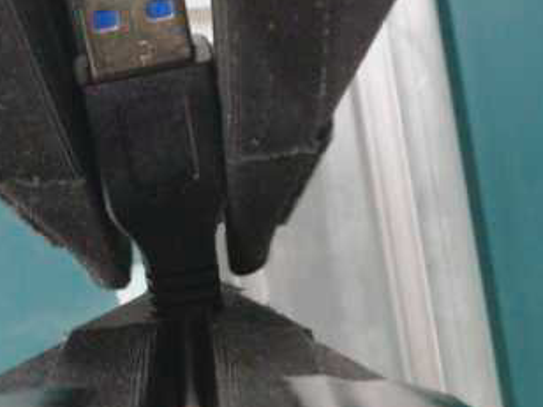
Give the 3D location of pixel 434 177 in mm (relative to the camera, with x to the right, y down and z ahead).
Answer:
(31, -5, 219)

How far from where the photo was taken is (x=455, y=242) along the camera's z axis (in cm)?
21.7

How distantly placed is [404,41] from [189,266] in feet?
0.308

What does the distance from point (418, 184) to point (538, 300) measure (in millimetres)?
45

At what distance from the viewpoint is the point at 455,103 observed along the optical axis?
246 mm

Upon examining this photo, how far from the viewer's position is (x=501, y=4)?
24.9cm

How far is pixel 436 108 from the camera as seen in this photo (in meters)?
0.221

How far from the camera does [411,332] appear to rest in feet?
0.706

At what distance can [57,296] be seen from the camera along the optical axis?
238 millimetres

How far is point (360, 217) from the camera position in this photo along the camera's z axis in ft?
0.711

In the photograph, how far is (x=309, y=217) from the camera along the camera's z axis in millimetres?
216

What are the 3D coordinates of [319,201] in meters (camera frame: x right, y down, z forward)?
(0.009, 0.000, 0.216)

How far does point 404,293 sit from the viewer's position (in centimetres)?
21.6

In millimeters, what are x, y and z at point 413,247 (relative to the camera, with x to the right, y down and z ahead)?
(27, 8, 217)
